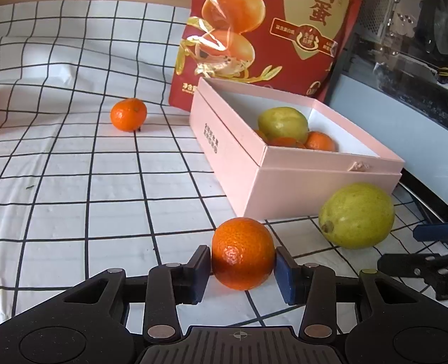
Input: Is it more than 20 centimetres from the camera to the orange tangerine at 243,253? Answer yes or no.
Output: no
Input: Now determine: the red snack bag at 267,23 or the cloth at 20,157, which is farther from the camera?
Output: red snack bag
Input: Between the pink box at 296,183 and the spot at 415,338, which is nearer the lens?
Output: spot at 415,338
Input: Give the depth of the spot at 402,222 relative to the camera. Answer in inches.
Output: 10.9
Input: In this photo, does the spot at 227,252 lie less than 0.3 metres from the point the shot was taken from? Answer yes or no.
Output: yes
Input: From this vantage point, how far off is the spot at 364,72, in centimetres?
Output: 43.9
